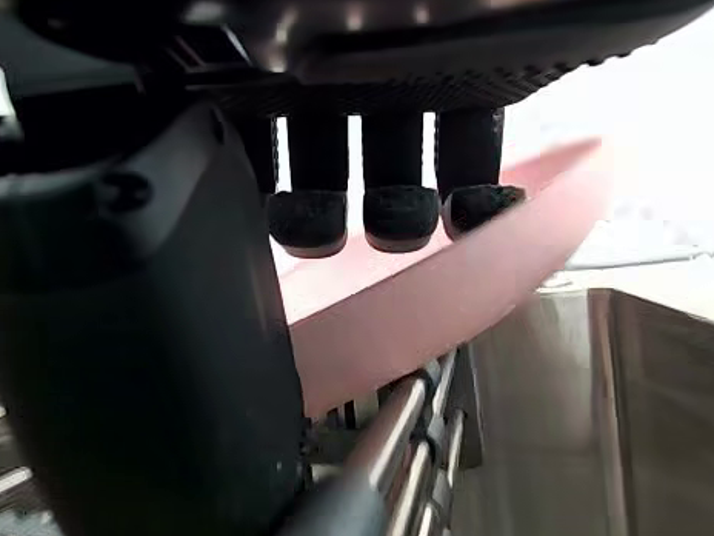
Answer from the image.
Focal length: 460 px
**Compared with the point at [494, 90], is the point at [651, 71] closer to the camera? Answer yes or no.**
no

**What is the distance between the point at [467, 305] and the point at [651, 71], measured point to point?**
353 mm

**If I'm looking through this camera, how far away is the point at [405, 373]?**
94 mm

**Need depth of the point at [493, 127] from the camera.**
110 mm

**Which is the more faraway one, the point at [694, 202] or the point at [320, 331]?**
the point at [694, 202]

